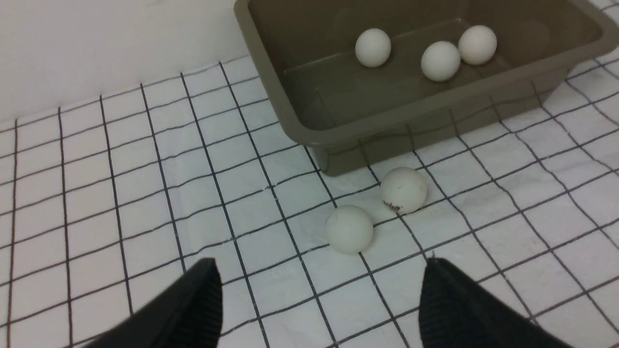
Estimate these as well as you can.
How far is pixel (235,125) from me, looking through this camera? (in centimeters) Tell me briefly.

The camera sees pixel (235,125) at a depth of 47.7 centimeters.

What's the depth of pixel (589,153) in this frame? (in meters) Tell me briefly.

In this image, the depth of pixel (589,153) is roughly 0.417 meters.

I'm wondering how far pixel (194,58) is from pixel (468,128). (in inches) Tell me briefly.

The actual distance between pixel (468,128) and pixel (194,58) is close to 12.9 inches.

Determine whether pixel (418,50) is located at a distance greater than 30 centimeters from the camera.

Yes

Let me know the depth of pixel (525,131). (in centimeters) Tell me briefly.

The z-distance from the camera to pixel (525,131) is 43.7 centimeters.

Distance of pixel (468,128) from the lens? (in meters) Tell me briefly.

The depth of pixel (468,128) is 0.433 meters.

